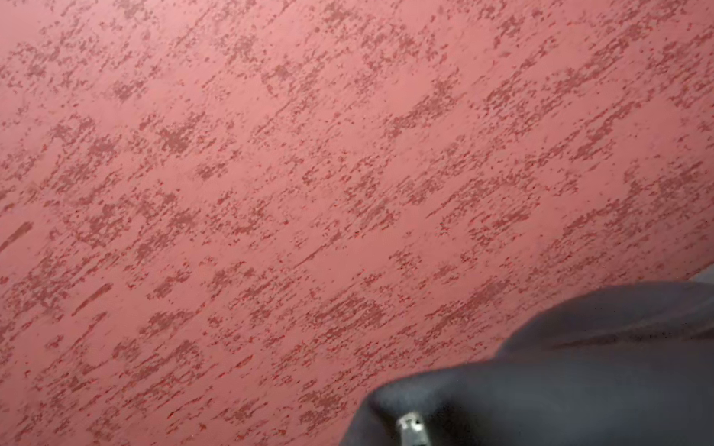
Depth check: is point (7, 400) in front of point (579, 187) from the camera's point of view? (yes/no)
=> no
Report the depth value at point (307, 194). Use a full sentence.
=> The camera sees point (307, 194) at a depth of 19.4 inches.
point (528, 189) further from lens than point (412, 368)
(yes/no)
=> no
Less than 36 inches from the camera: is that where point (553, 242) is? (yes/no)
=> yes
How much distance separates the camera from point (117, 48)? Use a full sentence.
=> In this image, the depth of point (117, 48) is roughly 17.3 inches.
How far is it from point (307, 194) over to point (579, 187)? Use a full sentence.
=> The distance from point (307, 194) to point (579, 187) is 10.2 inches.
